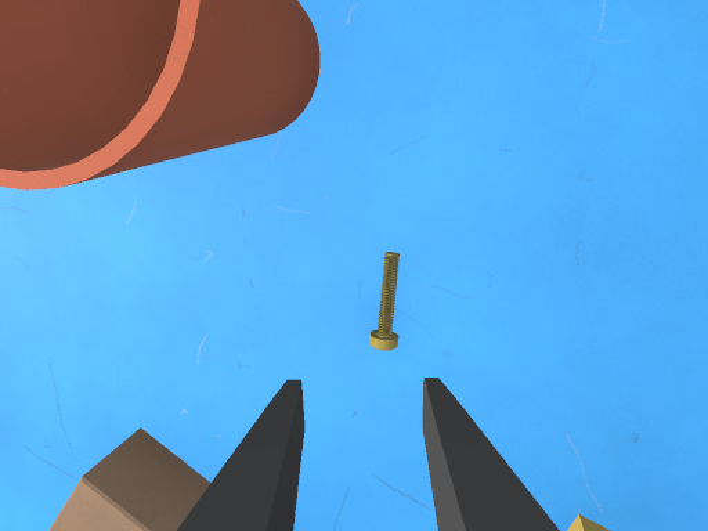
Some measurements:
From where this photo was taken, how far away is the spot at pixel [54, 444] in centimeters? Digits only.
22.1
Are the camera and the bolt @ [386, 306] separated by more than 8.9 cm? Write 1 for yes and 0 for no.
1
Give me the range from the camera to the spot at pixel [136, 22]. In centimeters, please. Digits only.
14.7
